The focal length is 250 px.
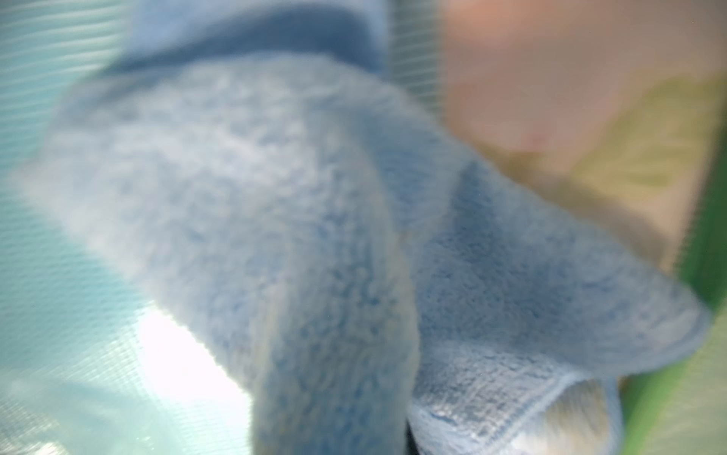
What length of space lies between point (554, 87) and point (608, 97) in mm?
16

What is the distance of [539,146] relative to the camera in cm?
8.0

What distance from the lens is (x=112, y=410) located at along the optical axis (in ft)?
0.402

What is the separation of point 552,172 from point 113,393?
0.202 m

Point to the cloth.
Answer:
(275, 217)

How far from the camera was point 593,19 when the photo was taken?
6.8 centimetres

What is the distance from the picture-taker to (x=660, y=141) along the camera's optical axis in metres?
0.077

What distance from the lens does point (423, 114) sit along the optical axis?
0.079m

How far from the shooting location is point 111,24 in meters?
0.069

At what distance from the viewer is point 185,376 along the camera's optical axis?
113mm

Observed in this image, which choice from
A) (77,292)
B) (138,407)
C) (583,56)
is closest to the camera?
(583,56)

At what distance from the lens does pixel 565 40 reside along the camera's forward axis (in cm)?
7.0

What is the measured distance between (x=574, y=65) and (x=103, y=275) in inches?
6.77

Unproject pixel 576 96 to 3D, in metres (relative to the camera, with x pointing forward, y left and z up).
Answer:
(0.074, -0.063, 0.036)

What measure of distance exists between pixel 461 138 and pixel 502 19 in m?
0.029

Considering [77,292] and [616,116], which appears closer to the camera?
[616,116]

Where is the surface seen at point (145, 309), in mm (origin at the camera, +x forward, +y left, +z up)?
(101, 86, -29)

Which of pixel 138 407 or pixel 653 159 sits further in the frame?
pixel 138 407
